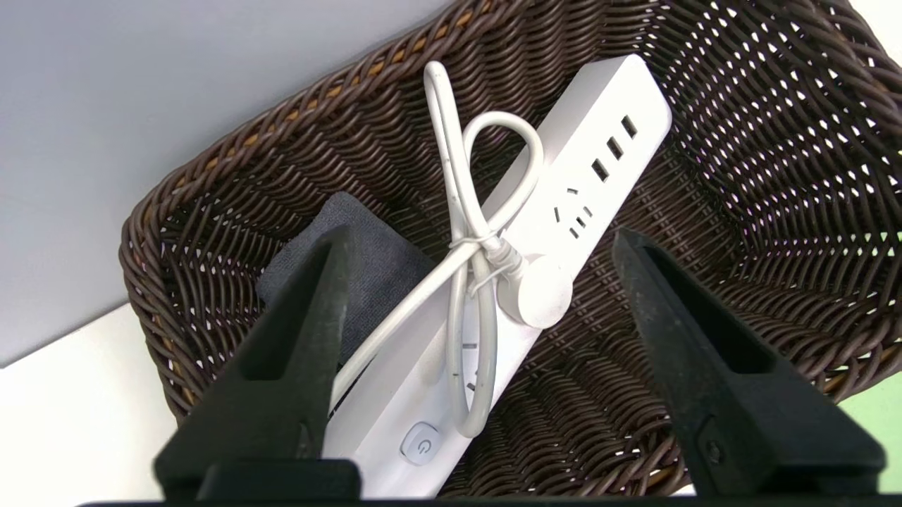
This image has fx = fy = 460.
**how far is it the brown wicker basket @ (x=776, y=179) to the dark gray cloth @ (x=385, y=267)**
7.6 inches

